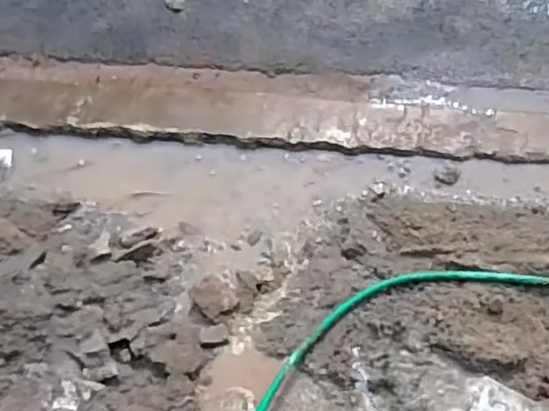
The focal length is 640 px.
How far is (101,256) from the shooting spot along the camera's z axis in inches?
63.63

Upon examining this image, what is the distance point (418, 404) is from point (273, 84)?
0.984 meters

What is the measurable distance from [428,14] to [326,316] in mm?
1031

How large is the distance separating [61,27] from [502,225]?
4.722 ft

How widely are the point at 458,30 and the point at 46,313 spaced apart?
137.4 centimetres

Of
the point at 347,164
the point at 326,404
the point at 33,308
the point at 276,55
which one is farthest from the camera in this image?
the point at 276,55

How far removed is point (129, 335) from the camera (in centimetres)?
152.9

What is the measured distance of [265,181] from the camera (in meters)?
1.750

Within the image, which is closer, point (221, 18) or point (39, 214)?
point (39, 214)

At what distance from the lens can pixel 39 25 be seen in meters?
2.047

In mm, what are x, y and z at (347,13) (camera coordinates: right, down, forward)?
(227, -605, 1974)

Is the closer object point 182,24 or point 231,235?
point 231,235

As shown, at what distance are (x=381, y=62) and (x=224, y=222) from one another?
0.674m

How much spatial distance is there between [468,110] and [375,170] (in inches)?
12.72

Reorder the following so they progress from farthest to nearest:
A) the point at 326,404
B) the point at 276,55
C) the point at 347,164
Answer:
the point at 276,55
the point at 347,164
the point at 326,404

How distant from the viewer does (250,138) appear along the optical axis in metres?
1.789

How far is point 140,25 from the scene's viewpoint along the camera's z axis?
2014 millimetres

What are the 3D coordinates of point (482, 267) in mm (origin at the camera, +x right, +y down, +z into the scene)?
(496, 149, 1494)

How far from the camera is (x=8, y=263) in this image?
5.306 ft

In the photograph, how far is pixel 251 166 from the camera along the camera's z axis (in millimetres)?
1767

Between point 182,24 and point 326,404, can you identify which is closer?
point 326,404

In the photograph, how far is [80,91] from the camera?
75.67 inches

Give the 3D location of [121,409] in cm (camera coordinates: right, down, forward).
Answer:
(-31.8, 43.0, 143.1)
